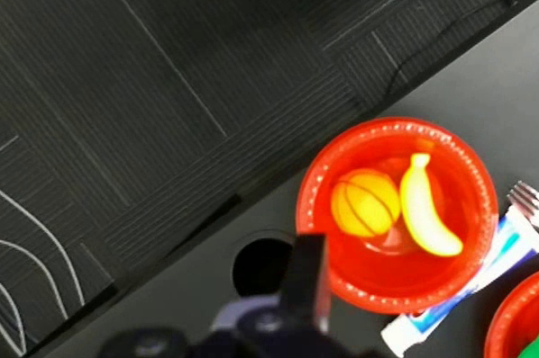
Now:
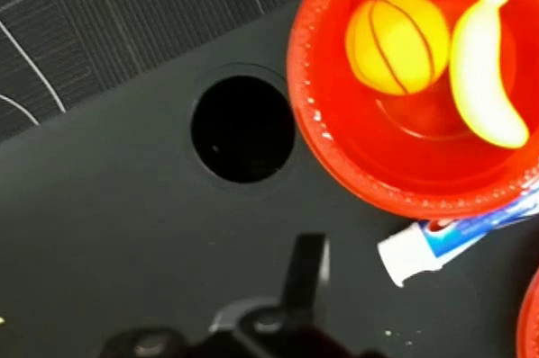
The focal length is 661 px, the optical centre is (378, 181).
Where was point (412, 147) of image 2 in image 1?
[389, 268]
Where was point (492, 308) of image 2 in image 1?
[464, 356]
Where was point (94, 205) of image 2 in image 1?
hidden
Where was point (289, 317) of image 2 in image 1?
on the gripper
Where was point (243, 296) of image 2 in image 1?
out of view
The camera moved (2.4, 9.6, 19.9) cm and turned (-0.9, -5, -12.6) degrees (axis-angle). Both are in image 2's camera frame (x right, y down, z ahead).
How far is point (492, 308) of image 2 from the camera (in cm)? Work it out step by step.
Match in image 1: (464, 356)
Lens distortion: small
Without the rotation = (464, 356) rotated by (0.9, 5, 12.6) degrees = (483, 368)
Parallax in y = 368 - 308 = 60 px
Pixels from centre = 368 - 181 = 187 px
Depth = (focal length * move down - pixels from centre * move ahead) / parallax = (661 * 9.6 - 187 * 19.9) / 60 = (6345.6 - 3721.3) / 60 = 2624.3 / 60 = 43.7 cm
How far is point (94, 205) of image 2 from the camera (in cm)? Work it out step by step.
Match in image 1: hidden, so can't triangulate
Depth by eye ~ 45.8 cm
